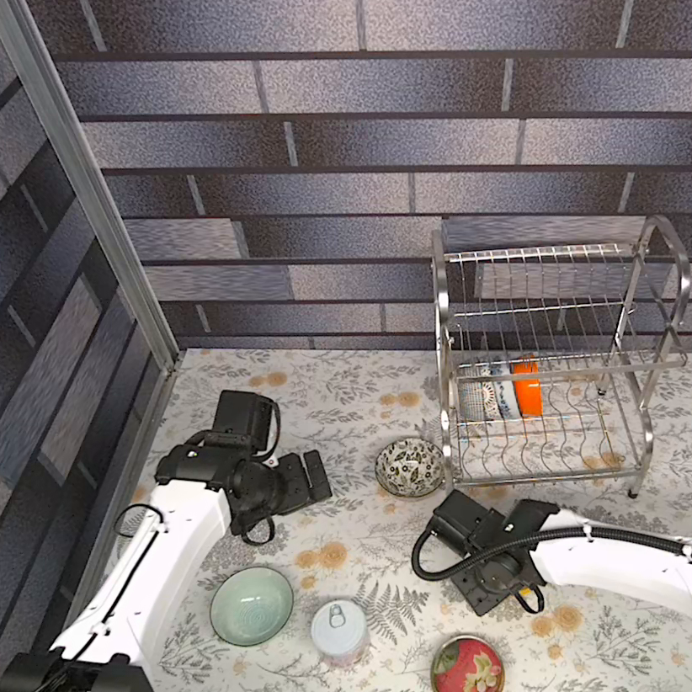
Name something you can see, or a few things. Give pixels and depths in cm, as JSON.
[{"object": "dark glass patterned bowl", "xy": [473, 393], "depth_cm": 100.6}]
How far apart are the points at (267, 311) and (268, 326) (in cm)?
3.9
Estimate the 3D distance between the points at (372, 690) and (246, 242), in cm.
76.4
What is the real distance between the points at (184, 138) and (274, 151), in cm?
13.4
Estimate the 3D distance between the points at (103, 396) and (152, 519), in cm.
62.5
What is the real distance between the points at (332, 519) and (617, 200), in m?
0.714
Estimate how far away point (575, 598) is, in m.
0.918
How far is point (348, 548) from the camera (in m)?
0.970
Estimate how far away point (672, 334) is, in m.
0.817
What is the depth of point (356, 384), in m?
1.194
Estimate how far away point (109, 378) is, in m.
1.068
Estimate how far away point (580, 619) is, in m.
0.896
